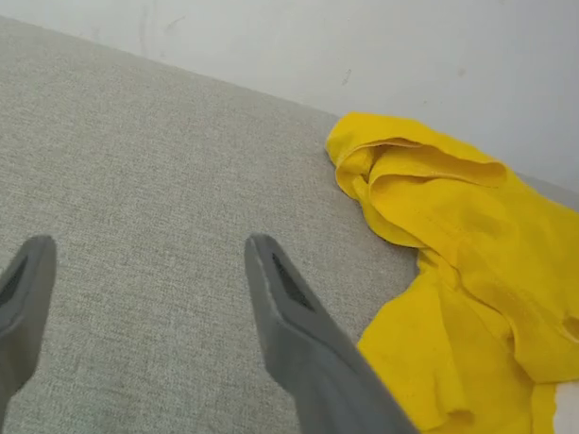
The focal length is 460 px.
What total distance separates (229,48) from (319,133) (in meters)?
0.24

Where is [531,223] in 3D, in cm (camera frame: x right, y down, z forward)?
(12.1, 0.2, 27.8)

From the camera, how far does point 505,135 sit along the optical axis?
0.67 metres

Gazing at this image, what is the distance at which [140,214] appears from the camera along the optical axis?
0.23m

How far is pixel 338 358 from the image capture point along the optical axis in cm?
7.7

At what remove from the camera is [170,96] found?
0.35m

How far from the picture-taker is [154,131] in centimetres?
29.5

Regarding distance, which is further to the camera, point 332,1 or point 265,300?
point 332,1

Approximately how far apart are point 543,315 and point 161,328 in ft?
0.54

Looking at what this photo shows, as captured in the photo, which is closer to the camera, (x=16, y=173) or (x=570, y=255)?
(x=16, y=173)

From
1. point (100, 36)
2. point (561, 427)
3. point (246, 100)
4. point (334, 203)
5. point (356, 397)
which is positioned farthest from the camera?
point (100, 36)

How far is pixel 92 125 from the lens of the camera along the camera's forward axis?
10.82 inches

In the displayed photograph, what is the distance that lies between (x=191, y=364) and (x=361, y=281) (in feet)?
0.34

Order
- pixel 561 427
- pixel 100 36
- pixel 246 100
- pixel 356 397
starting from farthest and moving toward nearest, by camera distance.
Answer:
1. pixel 100 36
2. pixel 246 100
3. pixel 561 427
4. pixel 356 397

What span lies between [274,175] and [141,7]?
361 mm

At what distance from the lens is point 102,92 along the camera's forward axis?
0.31 metres

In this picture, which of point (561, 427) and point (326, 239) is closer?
point (561, 427)

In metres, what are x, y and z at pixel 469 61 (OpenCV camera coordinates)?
(0.207, -0.184, 0.604)

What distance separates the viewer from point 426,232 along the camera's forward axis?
0.26 m

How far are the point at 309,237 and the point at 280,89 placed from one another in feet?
1.27

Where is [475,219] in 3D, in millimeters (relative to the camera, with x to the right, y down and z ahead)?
(90, 1, 265)

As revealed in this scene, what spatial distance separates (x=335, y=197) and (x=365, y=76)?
0.34 metres

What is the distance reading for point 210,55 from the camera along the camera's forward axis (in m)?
0.57
